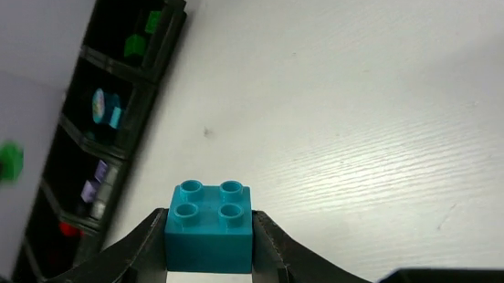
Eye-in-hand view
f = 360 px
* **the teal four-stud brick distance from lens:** 12.8 cm
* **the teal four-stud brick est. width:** 3.1 cm
